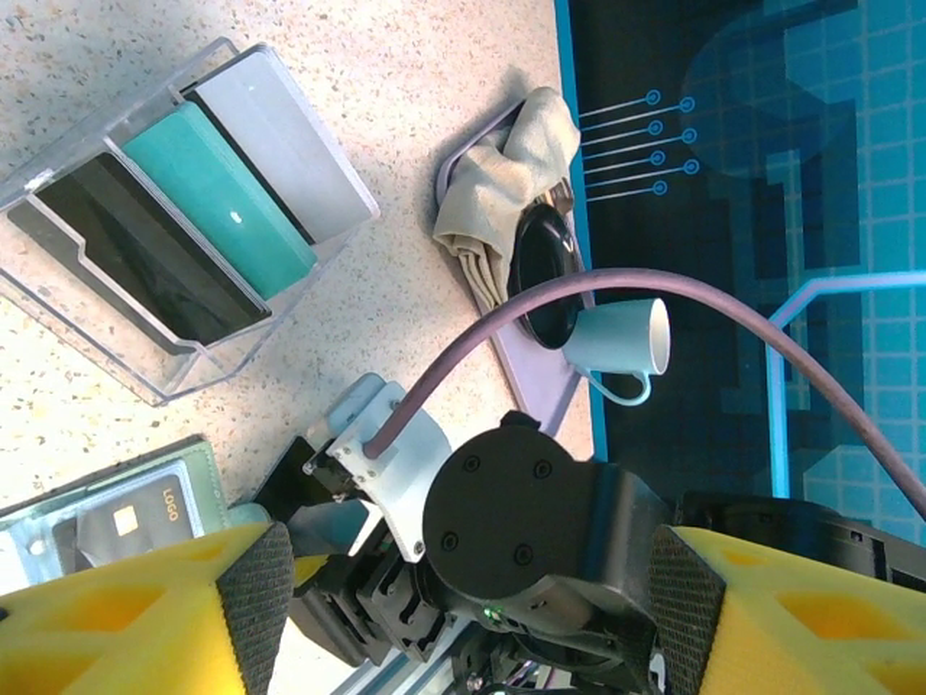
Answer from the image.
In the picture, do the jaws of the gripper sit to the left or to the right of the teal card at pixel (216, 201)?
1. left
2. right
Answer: 2
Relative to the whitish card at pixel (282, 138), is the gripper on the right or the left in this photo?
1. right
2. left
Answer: 1
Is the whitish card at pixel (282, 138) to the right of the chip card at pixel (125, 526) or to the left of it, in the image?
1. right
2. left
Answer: 1
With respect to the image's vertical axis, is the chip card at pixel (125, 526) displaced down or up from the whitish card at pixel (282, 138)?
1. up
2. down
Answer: 2
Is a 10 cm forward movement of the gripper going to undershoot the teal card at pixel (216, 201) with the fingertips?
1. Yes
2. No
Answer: 1
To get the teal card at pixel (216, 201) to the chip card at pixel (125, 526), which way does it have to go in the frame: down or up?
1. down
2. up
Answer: 1
